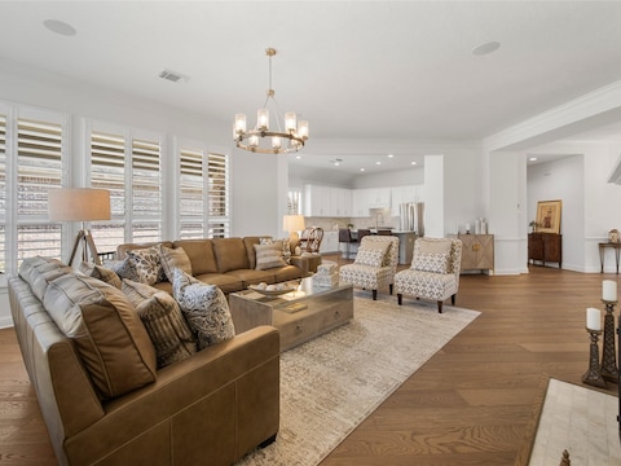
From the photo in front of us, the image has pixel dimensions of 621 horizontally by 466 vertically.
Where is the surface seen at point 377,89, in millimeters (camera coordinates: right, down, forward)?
(833, -1801, 4133)

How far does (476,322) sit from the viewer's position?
11.8 ft

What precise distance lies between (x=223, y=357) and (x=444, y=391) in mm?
1583

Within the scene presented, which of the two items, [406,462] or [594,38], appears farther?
[594,38]

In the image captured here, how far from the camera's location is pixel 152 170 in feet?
15.0

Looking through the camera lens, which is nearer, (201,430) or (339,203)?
(201,430)

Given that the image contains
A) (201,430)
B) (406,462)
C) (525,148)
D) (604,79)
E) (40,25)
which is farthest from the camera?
(525,148)

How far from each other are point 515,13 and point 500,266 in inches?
203

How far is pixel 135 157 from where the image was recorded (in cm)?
437

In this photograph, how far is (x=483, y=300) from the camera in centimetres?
456

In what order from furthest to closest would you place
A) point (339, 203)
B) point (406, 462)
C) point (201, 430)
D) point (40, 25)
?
point (339, 203) → point (40, 25) → point (406, 462) → point (201, 430)

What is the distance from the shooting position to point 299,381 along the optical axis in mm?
2298

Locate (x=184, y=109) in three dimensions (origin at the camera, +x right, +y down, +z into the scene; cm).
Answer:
(-188, -183, 482)

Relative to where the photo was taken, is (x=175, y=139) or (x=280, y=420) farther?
(x=175, y=139)

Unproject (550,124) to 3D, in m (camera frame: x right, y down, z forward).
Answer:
(3.62, -1.63, 4.99)

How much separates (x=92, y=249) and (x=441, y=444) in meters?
3.54

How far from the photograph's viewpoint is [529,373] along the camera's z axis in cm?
242

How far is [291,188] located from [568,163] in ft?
22.3

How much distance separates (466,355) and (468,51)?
9.27 ft

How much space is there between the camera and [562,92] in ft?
13.9

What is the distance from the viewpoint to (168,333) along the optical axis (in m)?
1.36

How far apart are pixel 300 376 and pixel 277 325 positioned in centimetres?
55

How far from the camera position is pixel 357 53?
3.23 m
